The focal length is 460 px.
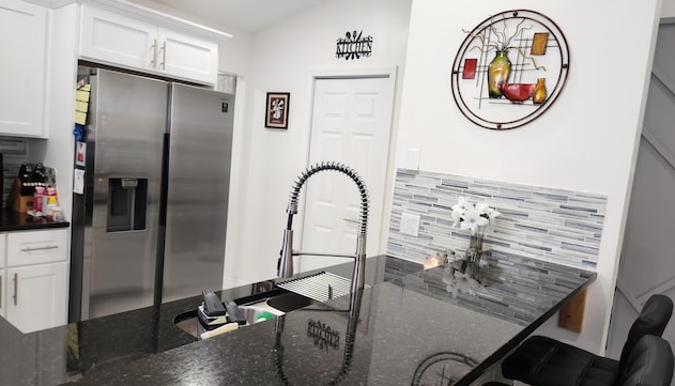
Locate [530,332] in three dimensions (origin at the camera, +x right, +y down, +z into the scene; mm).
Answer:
(515, 372, 1230)

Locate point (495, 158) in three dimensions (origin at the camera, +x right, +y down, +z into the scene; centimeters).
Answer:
(75, -16, 218)

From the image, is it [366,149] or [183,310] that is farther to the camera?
[366,149]

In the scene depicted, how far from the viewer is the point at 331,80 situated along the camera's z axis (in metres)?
3.65

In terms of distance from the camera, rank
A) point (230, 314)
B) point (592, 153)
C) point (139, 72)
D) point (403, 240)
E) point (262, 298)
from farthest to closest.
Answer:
point (139, 72)
point (403, 240)
point (592, 153)
point (262, 298)
point (230, 314)

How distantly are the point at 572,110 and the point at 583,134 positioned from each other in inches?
4.4

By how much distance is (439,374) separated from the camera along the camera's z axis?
869 mm

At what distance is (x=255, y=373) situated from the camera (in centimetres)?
80

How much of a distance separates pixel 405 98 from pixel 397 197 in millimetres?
524

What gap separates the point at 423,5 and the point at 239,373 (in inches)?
83.5

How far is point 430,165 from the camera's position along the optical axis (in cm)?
236

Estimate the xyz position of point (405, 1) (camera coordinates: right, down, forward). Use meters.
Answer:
(0.48, -1.34, 3.21)

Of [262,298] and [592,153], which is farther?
[592,153]

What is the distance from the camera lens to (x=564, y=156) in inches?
79.4

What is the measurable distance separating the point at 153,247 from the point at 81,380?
94.6 inches

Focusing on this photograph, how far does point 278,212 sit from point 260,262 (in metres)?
0.51

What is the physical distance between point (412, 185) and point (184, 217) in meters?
1.63

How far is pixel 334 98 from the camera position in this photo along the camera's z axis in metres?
3.65

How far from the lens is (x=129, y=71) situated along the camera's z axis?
2971 mm

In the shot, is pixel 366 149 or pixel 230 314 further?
pixel 366 149

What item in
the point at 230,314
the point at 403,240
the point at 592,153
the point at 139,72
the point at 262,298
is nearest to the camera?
the point at 230,314

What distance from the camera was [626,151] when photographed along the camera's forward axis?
6.15 feet

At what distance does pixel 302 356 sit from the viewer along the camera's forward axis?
892mm
